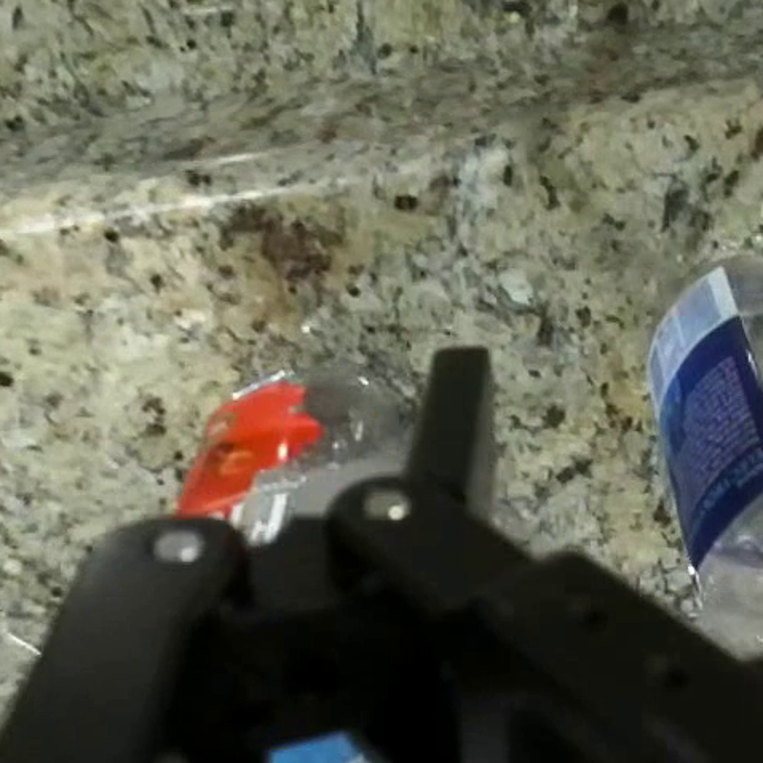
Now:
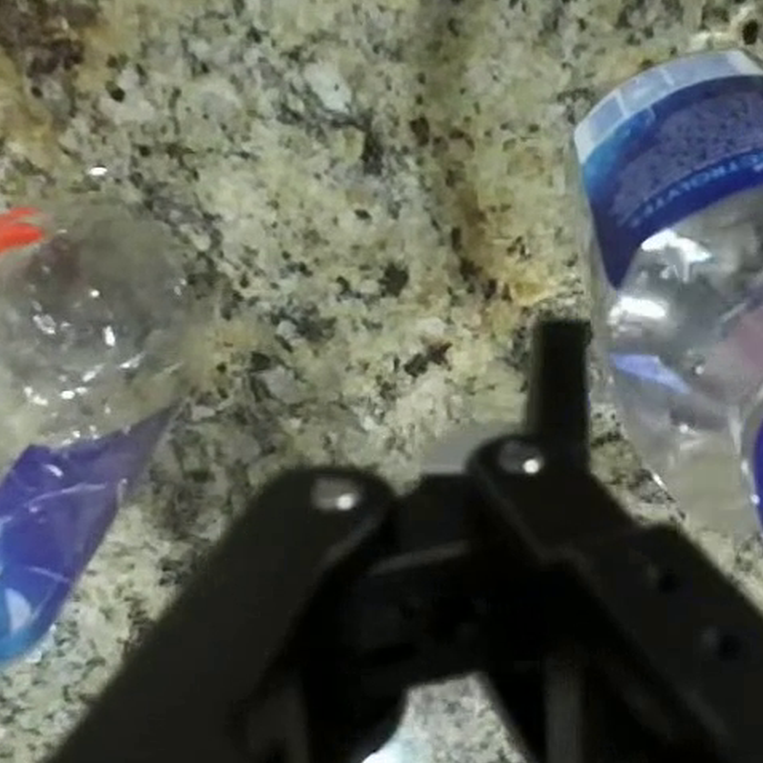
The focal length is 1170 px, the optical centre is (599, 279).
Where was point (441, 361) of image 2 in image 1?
[584, 472]
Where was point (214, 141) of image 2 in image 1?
[425, 323]
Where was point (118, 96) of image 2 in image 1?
[355, 292]
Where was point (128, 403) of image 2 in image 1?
hidden
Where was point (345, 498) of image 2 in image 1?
on the gripper
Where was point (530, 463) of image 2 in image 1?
on the gripper
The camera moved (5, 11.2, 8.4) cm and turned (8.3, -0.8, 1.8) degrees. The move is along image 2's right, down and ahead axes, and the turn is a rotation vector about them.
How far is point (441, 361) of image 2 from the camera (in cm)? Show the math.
In image 1: (584, 472)
Lens distortion: small
With the camera's turn undone = (584, 472) rotated by (-8.3, 0.8, -1.8) degrees = (609, 652)
Shift in y = 652 - 361 = 291 px
Pixels from centre = 652 - 279 = 373 px
Depth = (focal length × move down - pixels from centre × move ahead) / shift = (1170 × 11.2 - 373 × 8.4) / 291 = (13104 - 3133.2) / 291 = 9970.8 / 291 = 34.3 cm
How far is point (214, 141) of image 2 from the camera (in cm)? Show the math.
In image 1: (425, 323)
Lens distortion: small
With the camera's turn undone = (425, 323) rotated by (-8.3, 0.8, -1.8) degrees = (443, 500)
Shift in y = 500 - 141 = 359 px
Pixels from centre = 500 - 279 = 221 px
Depth = (focal length × move down - pixels from centre × move ahead) / shift = (1170 × 11.2 - 221 × 8.4) / 359 = (13104 - 1856.4) / 359 = 11247.6 / 359 = 31.3 cm
